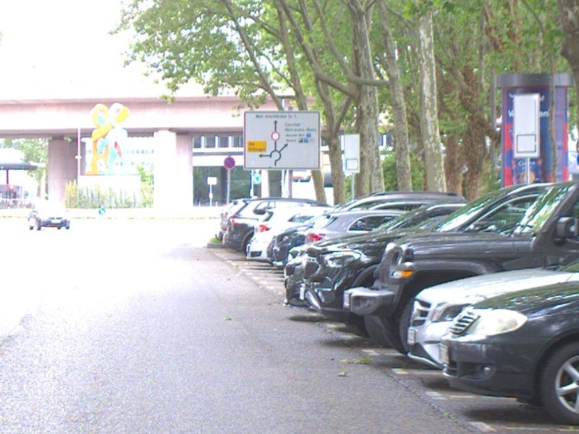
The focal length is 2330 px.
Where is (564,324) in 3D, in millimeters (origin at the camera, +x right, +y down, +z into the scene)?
(1911, 750, 16325)

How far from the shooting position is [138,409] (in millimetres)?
17245

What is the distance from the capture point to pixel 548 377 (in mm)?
16292

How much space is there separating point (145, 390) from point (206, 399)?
0.86 meters

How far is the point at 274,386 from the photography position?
64.4 feet

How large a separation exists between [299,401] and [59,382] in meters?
2.38

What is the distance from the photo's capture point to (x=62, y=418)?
16.5 metres

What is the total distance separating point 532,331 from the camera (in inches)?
647

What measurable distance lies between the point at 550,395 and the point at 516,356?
40 centimetres

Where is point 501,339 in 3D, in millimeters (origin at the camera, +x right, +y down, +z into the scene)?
(1497, 864, 16560)

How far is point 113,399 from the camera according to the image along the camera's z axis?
18.2m

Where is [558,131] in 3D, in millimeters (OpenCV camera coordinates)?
(5281, -1678, 46160)

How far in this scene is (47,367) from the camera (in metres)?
21.3

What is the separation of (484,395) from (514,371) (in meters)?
0.46

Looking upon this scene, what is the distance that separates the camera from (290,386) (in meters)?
19.6

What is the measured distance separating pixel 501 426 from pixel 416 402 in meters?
1.70

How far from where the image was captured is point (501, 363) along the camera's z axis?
1651 cm

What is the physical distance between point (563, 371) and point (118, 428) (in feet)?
10.3
